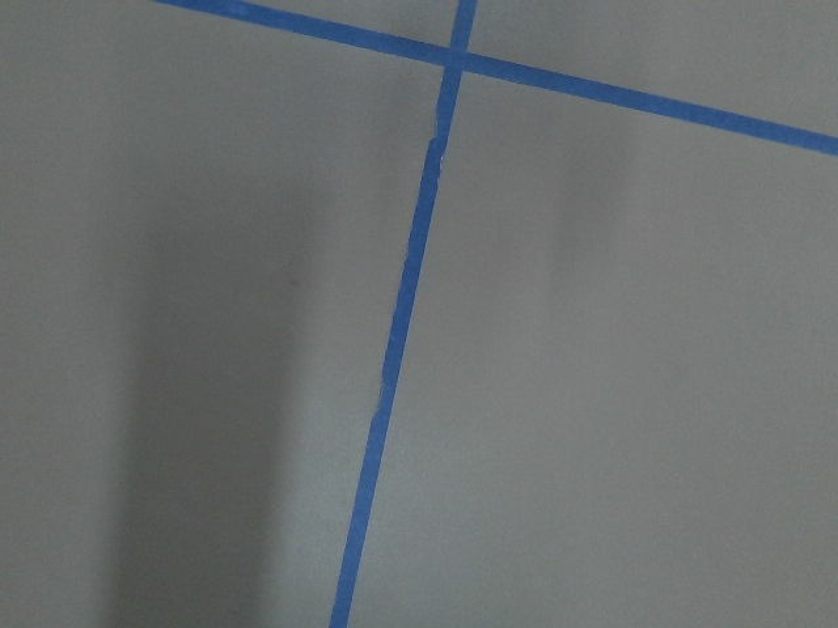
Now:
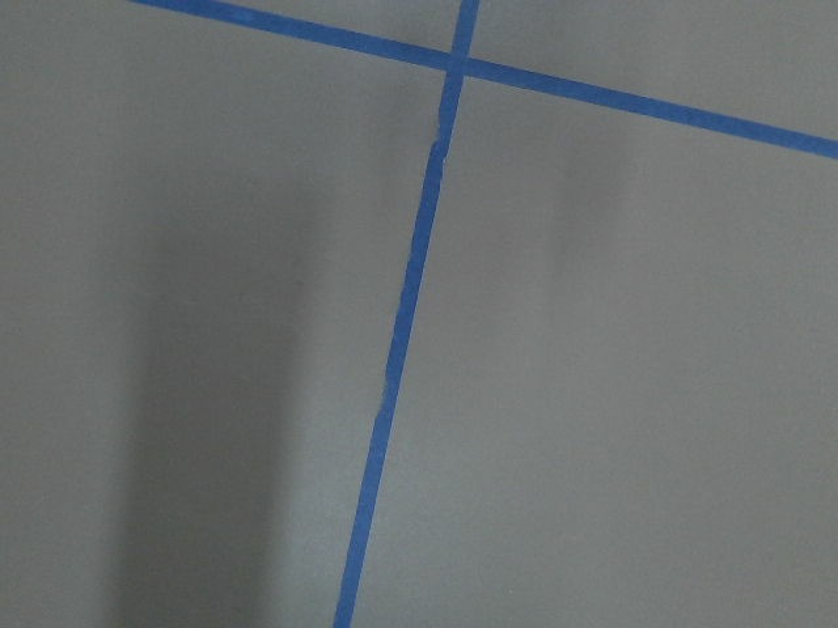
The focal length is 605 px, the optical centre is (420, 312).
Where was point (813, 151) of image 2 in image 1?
[818, 148]
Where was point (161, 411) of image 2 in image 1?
[155, 411]
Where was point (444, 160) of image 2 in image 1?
[442, 157]
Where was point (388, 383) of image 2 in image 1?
[385, 384]
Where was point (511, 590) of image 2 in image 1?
[509, 593]
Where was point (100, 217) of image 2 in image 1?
[92, 215]
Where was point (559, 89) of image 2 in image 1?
[560, 85]
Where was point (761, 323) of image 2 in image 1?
[763, 324]
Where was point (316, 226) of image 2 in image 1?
[311, 225]
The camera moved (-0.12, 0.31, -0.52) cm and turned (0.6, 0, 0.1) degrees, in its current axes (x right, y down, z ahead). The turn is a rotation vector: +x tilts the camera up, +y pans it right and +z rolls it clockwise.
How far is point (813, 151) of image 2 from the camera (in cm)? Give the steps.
In image 1: (818, 148)
Lens distortion: small
Without the rotation = (818, 148) rotated by (-0.6, 0, -0.1) degrees = (817, 154)
Parallax in x = 817 − 813 = 4 px, too small to triangulate
Estimated depth ≈ 35.4 cm
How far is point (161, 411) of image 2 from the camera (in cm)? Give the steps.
In image 1: (155, 411)
Lens distortion: small
Without the rotation = (155, 411) rotated by (-0.6, 0, -0.1) degrees = (155, 418)
Parallax in y = 418 − 411 = 7 px, too small to triangulate
Estimated depth ≈ 34.5 cm
